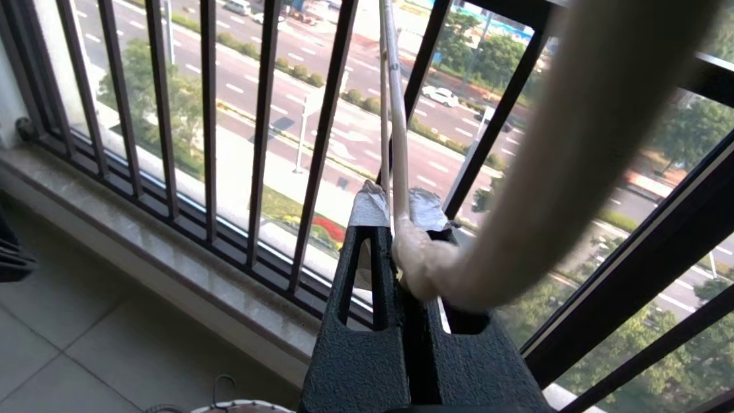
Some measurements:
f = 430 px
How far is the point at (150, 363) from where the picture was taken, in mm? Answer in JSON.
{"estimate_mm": 1175}
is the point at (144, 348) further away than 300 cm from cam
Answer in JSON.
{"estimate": false}
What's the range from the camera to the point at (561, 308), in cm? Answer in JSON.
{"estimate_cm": 81.5}
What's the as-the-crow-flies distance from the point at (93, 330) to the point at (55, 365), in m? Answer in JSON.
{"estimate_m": 0.123}
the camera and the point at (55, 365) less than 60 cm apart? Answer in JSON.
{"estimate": false}
